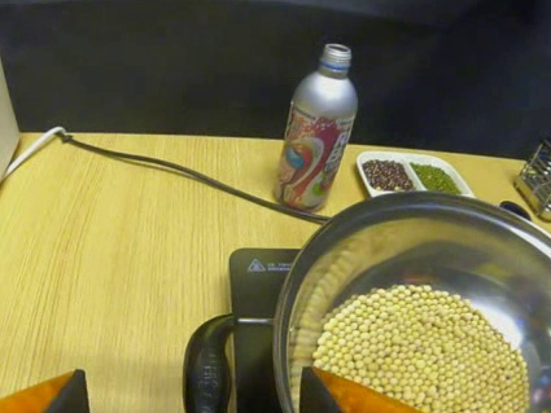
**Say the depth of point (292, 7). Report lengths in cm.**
51.0 cm

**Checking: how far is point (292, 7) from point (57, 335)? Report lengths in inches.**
20.6 in

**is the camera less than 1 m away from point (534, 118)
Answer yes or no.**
yes

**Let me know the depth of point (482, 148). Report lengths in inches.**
30.1 in

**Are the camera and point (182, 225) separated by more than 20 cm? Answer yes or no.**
yes

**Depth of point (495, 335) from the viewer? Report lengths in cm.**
27.7 cm

